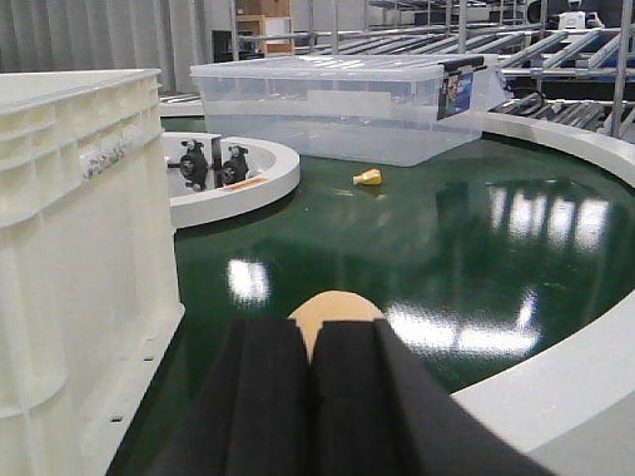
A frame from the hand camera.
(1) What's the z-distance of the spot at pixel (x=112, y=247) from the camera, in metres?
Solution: 0.44m
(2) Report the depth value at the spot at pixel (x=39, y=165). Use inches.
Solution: 12in
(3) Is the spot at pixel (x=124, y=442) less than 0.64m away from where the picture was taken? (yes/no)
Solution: yes
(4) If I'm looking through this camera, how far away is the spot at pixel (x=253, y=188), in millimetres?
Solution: 940mm
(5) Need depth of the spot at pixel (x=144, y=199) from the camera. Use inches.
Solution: 20in
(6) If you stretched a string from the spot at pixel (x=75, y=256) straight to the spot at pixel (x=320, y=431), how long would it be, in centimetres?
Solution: 32cm
